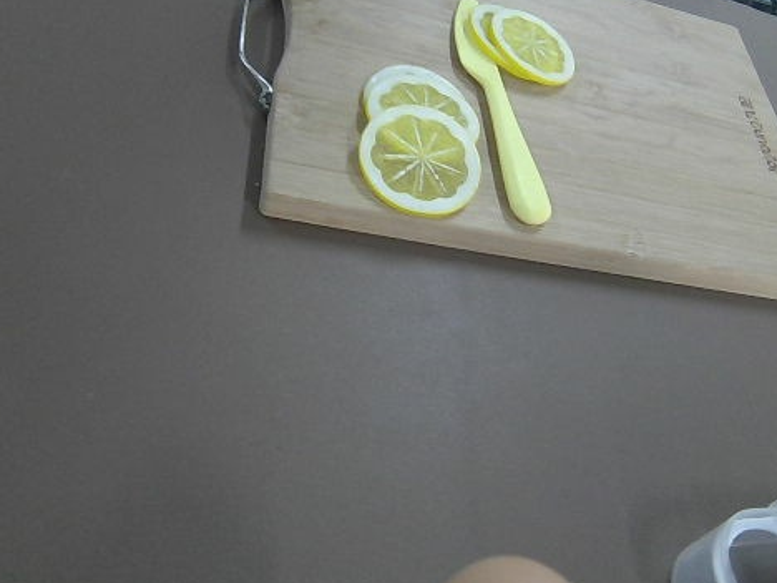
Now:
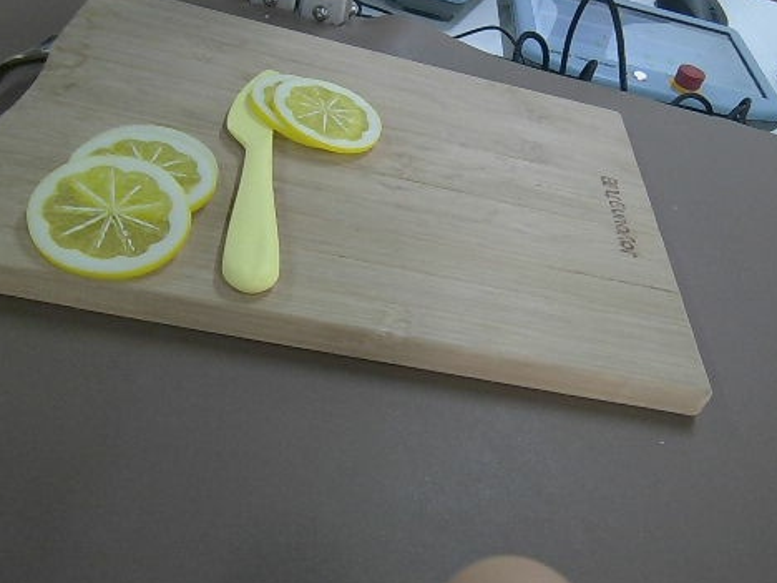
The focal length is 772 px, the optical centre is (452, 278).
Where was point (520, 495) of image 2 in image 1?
[736, 377]
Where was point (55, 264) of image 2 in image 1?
[391, 206]
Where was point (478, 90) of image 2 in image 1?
[626, 8]
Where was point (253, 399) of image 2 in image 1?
[544, 310]
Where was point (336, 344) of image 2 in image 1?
[592, 263]
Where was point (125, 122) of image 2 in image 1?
[378, 59]
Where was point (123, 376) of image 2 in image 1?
[453, 296]
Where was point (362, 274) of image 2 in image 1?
[600, 203]
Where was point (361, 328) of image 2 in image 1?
[613, 250]
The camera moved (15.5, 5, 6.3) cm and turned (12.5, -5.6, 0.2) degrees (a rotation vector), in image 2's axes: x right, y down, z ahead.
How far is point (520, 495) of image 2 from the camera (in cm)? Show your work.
Same point in image 1: (736, 377)
Lens distortion: small
Corrected for the turn = (736, 377) rotated by (-12.5, 5.6, -0.2) degrees = (845, 564)
Shift in x = 845 - 520 = 325 px
Pixels from centre = 845 - 452 = 393 px
Depth = (focal length * move right - pixels from centre * move ahead) / shift = (772 * 15.5 - 393 * 6.3) / 325 = (11966 - 2475.9) / 325 = 9490.1 / 325 = 29.2 cm
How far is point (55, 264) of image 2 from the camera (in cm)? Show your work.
Same point in image 1: (391, 206)
Lens distortion: small
Corrected for the turn = (391, 206) rotated by (-12.5, 5.6, -0.2) degrees = (467, 375)
Shift in x = 467 - 55 = 412 px
Pixels from centre = 467 - 452 = 15 px
Depth = (focal length * move right - pixels from centre * move ahead) / shift = (772 * 15.5 - 15 * 6.3) / 412 = (11966 - 94.5) / 412 = 11871.5 / 412 = 28.8 cm
